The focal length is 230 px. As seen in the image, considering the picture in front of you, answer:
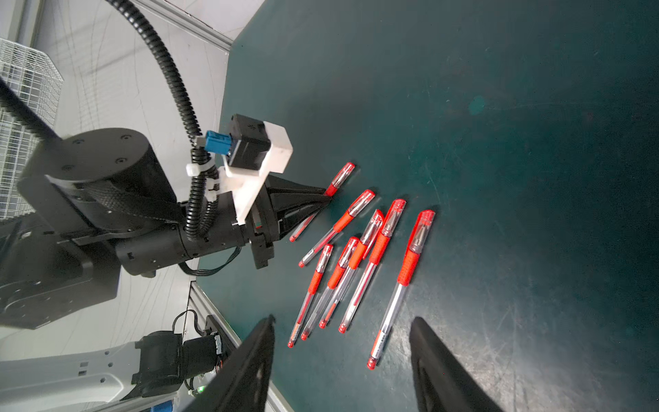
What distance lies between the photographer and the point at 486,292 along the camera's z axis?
16.5 cm

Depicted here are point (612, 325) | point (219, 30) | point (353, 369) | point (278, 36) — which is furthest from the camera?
point (219, 30)

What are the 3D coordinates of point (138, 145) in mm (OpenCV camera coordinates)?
(-156, -40, 181)

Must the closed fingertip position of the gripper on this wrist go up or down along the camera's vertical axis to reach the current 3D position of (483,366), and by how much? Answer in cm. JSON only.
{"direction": "down", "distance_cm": 5.6}

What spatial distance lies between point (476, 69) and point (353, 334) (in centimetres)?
25.8

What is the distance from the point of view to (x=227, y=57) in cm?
77.0

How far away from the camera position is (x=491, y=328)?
0.524 ft

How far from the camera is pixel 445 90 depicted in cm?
21.0

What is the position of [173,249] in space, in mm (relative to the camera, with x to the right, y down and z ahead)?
(-158, 44, 224)

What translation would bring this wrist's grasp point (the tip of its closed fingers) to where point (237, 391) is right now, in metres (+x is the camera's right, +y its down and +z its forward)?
(-0.028, -0.001, -0.031)

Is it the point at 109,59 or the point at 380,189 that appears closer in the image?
the point at 380,189

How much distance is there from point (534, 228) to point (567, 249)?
1.9 cm

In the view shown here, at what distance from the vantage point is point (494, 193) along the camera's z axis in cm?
17.1

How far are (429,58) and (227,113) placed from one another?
641mm

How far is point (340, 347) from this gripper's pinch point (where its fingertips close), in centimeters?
18.5

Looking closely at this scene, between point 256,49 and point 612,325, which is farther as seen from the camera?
point 256,49

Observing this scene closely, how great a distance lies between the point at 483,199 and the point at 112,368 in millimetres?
562

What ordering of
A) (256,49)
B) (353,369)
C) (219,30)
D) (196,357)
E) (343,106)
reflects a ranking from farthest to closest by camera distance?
(219,30) → (256,49) → (196,357) → (343,106) → (353,369)

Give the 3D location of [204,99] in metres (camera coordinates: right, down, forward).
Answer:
(-0.418, -0.299, 0.732)

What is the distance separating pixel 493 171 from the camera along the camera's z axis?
173 millimetres

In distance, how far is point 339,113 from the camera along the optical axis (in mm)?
310

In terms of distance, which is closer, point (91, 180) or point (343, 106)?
point (91, 180)

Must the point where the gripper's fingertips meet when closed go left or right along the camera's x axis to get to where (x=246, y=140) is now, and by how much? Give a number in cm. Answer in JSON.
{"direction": "left", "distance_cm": 6.9}

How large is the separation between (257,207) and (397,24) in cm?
24.5

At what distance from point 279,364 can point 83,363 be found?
1.005ft

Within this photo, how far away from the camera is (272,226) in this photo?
9.69 inches

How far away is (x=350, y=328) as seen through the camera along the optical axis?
0.812ft
